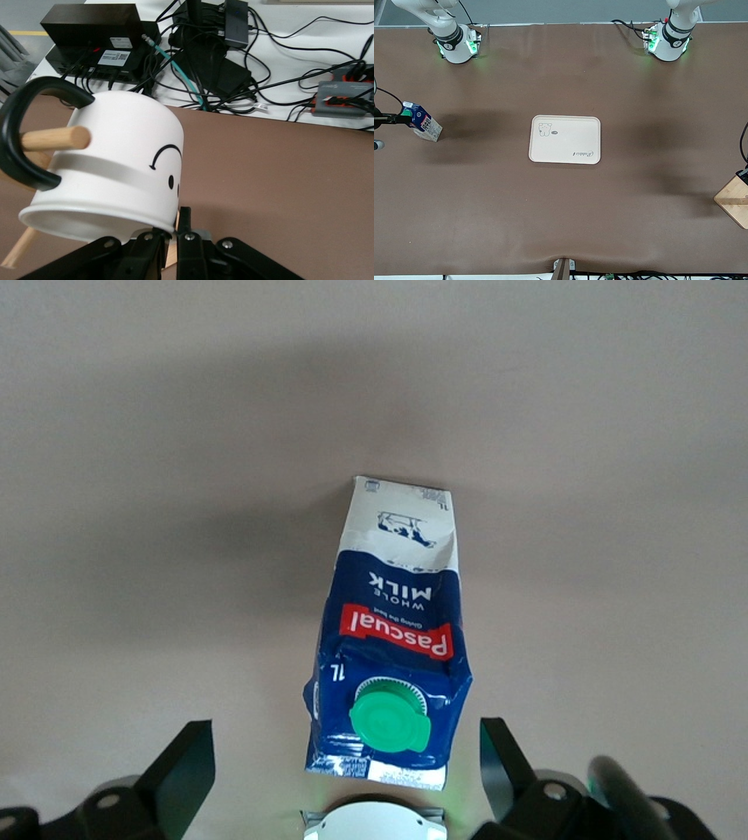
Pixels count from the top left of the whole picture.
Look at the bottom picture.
To fit around the milk @ (393, 653), the fingers should spread 6.9 centimetres.
